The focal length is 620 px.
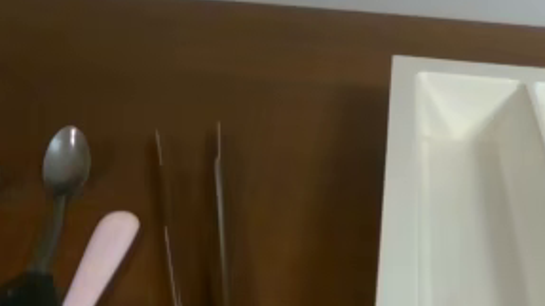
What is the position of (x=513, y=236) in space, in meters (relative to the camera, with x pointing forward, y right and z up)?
(0.344, 0.138, -0.048)

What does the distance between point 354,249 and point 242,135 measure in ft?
0.43

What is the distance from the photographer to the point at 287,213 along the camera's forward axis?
36.9cm

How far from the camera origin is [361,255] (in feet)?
1.11

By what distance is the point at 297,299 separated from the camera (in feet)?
1.04

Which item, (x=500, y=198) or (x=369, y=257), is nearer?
(x=369, y=257)

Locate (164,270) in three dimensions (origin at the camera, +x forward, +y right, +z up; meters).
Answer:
(0.339, -0.054, -0.060)

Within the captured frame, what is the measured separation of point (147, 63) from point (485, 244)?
1.023ft

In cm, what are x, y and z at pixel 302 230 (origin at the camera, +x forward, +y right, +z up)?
(35.8, 1.9, -4.3)

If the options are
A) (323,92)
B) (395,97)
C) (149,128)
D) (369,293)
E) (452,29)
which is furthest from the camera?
(452,29)

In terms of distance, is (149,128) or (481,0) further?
(481,0)

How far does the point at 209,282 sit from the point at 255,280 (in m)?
0.02

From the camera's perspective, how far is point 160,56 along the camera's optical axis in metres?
0.54

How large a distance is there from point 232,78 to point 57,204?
6.84 inches

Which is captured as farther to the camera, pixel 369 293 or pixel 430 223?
pixel 430 223

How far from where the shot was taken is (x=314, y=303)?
317 mm

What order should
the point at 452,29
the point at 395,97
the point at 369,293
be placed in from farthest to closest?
the point at 452,29, the point at 395,97, the point at 369,293

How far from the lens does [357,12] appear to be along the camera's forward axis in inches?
23.84

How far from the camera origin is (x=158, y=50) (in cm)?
54.5

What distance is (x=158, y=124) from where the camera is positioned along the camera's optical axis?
1.477 ft

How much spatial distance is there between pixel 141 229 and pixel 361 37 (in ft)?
0.94

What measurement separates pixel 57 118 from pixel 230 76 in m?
0.13

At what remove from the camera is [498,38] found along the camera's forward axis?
0.55 meters
